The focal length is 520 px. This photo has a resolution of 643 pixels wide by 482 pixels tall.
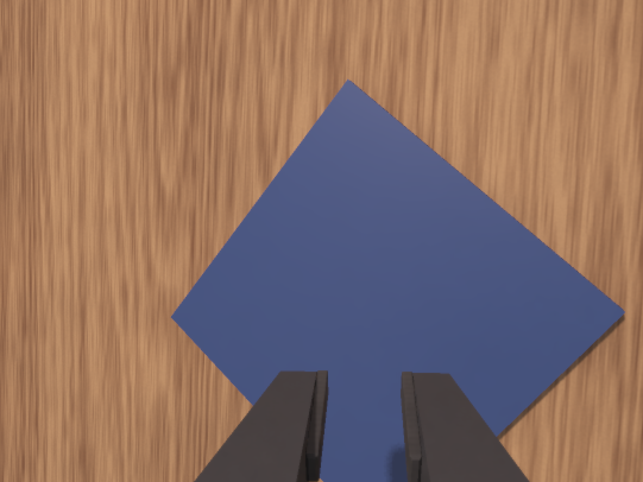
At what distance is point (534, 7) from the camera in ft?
0.443

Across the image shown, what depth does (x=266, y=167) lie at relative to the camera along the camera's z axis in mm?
170

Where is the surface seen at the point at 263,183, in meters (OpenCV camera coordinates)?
(-0.019, -0.019, 0.171)

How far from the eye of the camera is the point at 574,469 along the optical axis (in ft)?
0.459

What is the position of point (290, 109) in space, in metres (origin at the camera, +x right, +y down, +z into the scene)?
(-0.010, -0.042, 0.166)

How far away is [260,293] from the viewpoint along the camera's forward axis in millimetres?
170

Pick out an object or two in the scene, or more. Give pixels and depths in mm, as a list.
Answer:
- tile (388, 295): 153 mm

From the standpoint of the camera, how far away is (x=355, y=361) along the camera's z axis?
159 millimetres

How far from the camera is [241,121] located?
17.3 cm

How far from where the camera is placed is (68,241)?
0.674 ft

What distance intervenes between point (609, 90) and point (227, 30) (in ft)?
0.386

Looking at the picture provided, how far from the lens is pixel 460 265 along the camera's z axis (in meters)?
0.144
